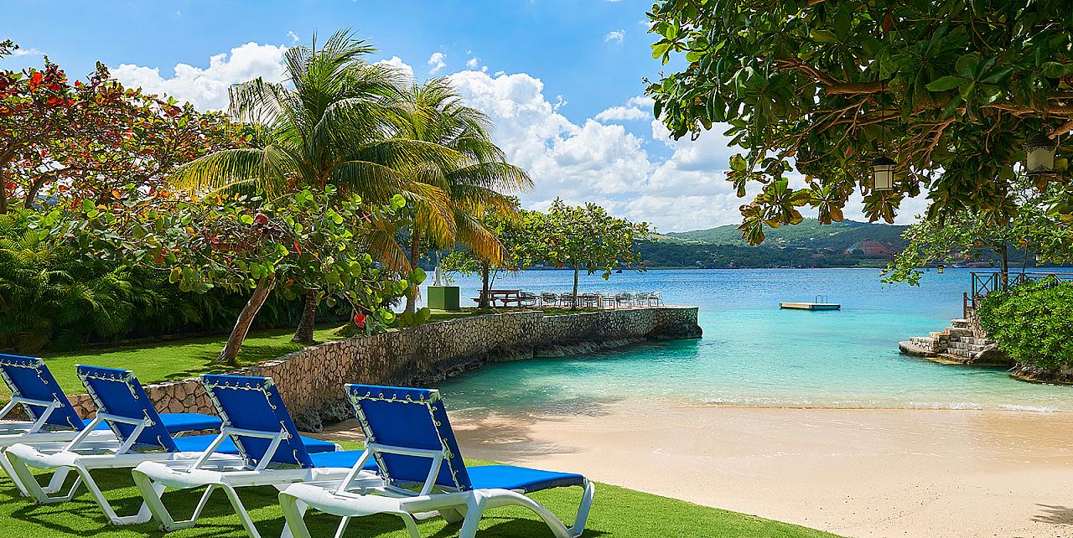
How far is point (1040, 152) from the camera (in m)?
4.97
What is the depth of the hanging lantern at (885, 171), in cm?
563.3
